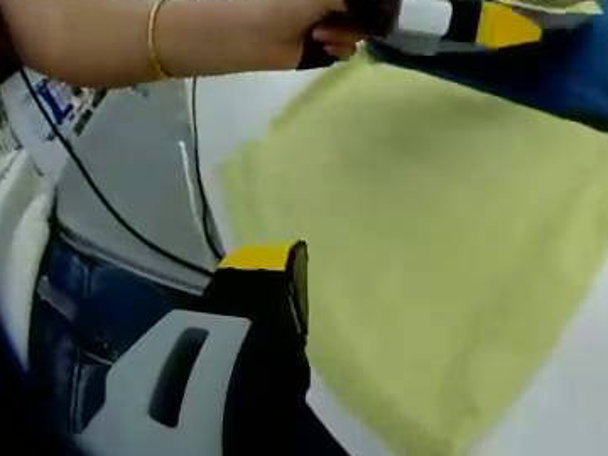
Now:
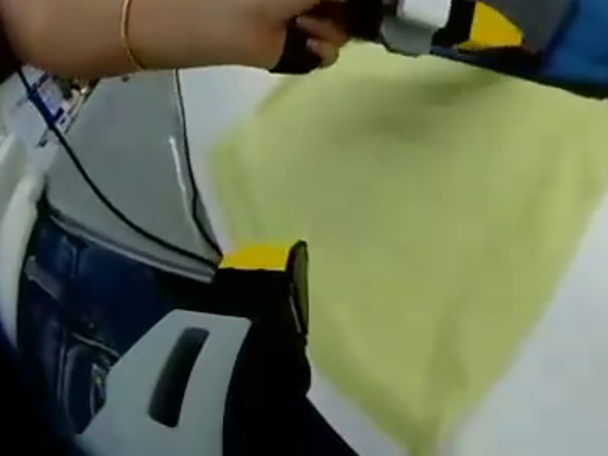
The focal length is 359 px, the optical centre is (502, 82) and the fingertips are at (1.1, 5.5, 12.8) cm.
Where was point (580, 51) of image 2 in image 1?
[597, 82]
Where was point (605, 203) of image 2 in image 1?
out of view
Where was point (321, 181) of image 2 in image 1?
[334, 201]
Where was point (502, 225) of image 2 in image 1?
[516, 256]
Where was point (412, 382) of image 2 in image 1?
[423, 401]
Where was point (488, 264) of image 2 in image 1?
[503, 293]
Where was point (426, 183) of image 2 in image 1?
[440, 209]
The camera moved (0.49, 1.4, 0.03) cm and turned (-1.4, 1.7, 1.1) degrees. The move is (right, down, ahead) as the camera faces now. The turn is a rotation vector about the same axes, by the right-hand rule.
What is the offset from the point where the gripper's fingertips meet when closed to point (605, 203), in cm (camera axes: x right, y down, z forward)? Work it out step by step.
Same point in image 1: out of view, so can't triangulate
Depth by eye ≈ 17.7 cm
Right of the camera ≈ 5.4 cm
Down from the camera ≈ 6.4 cm
Offset = (right, down, depth) - fingertips = (5.4, 6.4, 17.7) - (1.1, 5.5, 12.8) = (4.3, 0.9, 4.9) cm
Between the fingers? no
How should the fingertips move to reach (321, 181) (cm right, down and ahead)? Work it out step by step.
Same point in image 1: (334, 201)
Lens distortion: too large to triangulate
Depth by eye ≈ 23.3 cm
Right of the camera ≈ -13.3 cm
Down from the camera ≈ 7.3 cm
Offset = (right, down, depth) - fingertips = (-13.3, 7.3, 23.3) - (1.1, 5.5, 12.8) = (-14.4, 1.8, 10.5) cm
Between the fingers? no
